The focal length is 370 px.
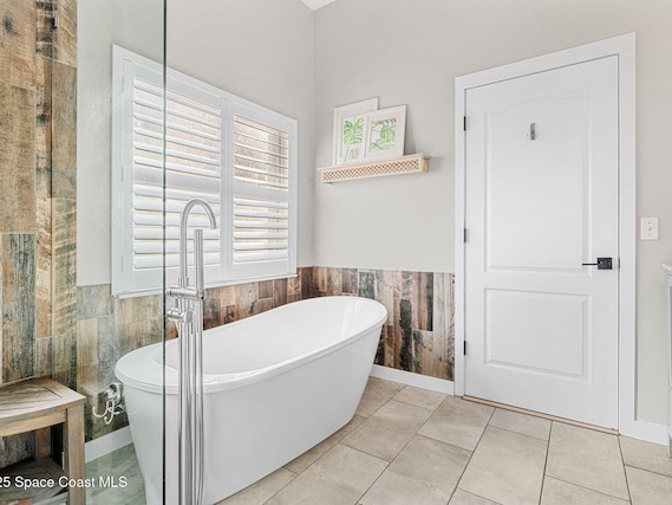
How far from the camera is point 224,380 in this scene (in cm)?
140

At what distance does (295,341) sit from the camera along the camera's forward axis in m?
2.68

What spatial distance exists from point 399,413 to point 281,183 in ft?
6.20

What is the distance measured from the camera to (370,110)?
2951 mm

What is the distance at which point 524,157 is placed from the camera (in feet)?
7.58

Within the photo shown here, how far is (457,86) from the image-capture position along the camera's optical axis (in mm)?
2549

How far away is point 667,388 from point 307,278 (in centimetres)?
244

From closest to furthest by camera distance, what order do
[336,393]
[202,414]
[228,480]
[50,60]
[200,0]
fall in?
[50,60], [202,414], [228,480], [336,393], [200,0]

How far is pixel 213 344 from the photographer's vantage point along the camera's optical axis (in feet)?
7.29

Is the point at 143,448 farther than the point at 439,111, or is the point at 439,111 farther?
the point at 439,111

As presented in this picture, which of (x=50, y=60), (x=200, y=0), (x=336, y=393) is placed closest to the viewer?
(x=50, y=60)

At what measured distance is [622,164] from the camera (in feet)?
6.62

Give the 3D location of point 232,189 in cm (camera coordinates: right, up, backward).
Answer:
(-71, 43, -258)

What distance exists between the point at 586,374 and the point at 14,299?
2.61m

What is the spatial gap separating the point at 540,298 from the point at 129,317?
2228mm

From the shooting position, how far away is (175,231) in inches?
85.4

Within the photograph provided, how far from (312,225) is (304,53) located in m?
1.46

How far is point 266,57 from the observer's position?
2.84 metres

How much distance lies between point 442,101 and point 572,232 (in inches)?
48.7

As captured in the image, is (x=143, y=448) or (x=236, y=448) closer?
(x=143, y=448)

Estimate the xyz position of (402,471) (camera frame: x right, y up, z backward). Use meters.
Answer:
(0.31, -1.03, -1.76)

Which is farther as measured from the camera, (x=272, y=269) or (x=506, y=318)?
(x=272, y=269)

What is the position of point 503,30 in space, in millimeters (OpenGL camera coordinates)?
(1083, 1432, -2383)
